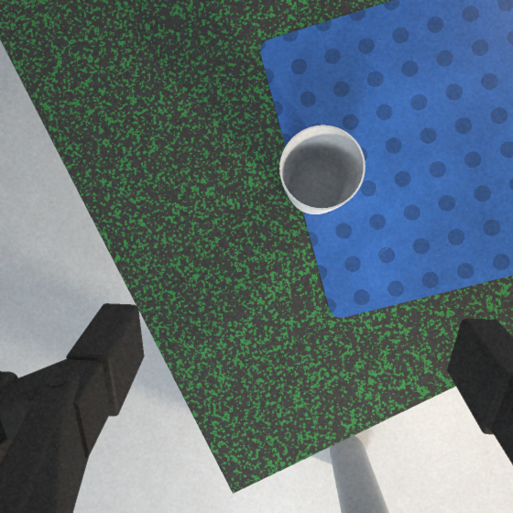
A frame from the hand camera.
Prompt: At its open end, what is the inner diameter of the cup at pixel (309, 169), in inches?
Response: roughly 2.6 inches

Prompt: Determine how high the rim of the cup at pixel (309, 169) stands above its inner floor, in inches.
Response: roughly 3.3 inches

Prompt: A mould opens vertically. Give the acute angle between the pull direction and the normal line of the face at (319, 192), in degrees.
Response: roughly 0°

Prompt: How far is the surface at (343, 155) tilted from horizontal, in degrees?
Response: roughly 86°

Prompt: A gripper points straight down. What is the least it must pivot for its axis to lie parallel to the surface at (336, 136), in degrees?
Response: roughly 2°

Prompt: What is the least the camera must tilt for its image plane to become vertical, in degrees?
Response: roughly 85°

